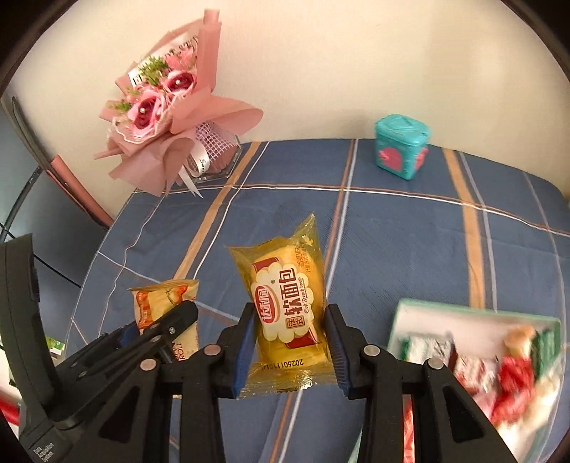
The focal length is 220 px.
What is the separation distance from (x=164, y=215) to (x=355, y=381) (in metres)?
0.49

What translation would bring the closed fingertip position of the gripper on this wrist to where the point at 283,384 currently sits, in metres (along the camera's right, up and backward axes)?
(-0.004, -0.041, 0.020)

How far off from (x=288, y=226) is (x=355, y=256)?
0.358ft

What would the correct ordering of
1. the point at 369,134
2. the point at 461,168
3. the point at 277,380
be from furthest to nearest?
the point at 369,134
the point at 461,168
the point at 277,380

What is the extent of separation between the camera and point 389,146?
11.36 inches

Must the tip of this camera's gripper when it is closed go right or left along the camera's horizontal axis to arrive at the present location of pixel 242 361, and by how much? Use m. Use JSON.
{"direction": "left", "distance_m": 0.020}

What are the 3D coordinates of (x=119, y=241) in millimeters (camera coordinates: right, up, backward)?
(-433, 23, -438)

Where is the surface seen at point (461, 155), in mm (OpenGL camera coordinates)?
(361, 199, -318)

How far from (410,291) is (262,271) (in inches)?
7.93

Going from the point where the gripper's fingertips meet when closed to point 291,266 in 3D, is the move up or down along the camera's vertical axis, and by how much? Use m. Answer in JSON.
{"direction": "up", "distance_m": 0.028}

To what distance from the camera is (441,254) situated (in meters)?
0.24

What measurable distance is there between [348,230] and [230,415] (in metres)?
0.29

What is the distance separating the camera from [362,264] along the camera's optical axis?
264mm

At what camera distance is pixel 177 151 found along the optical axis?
281 mm

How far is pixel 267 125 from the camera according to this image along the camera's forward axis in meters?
0.43

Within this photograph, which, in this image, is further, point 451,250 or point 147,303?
point 451,250

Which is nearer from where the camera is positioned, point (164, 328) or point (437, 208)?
point (164, 328)

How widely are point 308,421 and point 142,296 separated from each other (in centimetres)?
20.7

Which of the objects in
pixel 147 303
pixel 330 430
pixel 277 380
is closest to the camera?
pixel 277 380

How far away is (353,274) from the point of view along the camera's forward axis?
0.856 ft

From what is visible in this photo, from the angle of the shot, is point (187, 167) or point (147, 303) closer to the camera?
point (147, 303)

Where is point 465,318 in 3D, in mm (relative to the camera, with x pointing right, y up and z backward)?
(208, -81, -186)

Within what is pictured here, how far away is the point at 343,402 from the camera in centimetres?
18.8

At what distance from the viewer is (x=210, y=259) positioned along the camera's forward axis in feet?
1.08

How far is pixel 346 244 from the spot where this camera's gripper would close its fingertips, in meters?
0.18

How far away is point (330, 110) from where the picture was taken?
0.37 m

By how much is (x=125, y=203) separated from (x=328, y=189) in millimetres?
613
